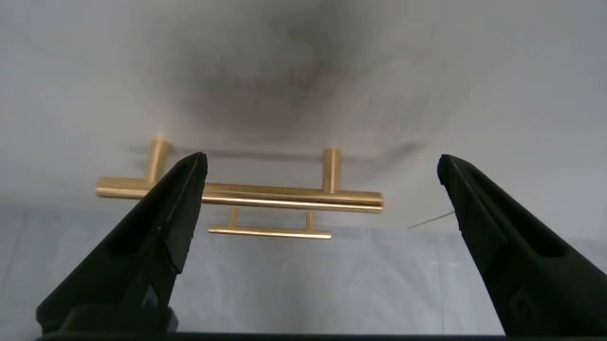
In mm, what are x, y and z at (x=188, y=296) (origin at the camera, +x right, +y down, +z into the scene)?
(-210, 234, 567)

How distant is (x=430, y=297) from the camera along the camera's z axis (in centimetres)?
57.0

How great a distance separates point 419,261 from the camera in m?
0.585

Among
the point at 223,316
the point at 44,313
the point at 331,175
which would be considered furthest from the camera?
the point at 223,316

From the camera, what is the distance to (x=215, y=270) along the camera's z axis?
57.8 centimetres

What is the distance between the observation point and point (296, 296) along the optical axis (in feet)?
1.864

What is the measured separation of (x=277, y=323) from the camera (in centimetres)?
55.8

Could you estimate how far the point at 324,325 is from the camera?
558mm

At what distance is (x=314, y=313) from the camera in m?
0.562

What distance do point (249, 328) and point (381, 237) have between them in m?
0.294

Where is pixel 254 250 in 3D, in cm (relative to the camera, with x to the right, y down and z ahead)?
(-9.0, 15.5, 58.6)

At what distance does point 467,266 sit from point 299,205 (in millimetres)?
529

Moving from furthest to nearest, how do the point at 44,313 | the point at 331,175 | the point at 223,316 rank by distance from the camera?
the point at 223,316 → the point at 331,175 → the point at 44,313

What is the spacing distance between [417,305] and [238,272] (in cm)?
33.6

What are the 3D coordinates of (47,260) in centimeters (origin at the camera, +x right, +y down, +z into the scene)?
(-47.9, 17.4, 57.9)

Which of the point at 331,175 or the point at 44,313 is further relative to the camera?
the point at 331,175

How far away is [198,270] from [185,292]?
44 millimetres

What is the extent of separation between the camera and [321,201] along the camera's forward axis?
19.1cm

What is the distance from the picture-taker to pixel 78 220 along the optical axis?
0.595 metres

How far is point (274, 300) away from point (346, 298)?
0.433ft

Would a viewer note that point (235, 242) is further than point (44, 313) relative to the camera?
Yes

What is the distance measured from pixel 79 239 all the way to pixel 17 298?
0.142m
